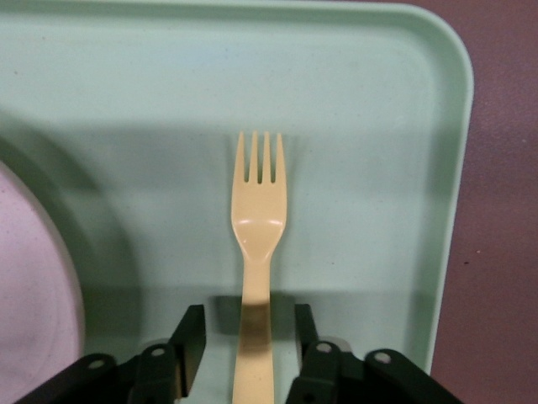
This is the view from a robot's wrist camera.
Operator: the move, not forward, that aims the claw at the fork @ <258, 201>? Give it in m. Format: JSON Use signs: + is left and up.
Robot: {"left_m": -0.005, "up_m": 0.062}
Operator: Hey, is the tray @ <129, 97> within 0.05 m of your fingertips right now? Format: JSON
Robot: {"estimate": false}
Operator: From this vantage point, how far off is the fork @ <258, 201>? Give it in m. Format: JSON
Robot: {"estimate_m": 0.145}
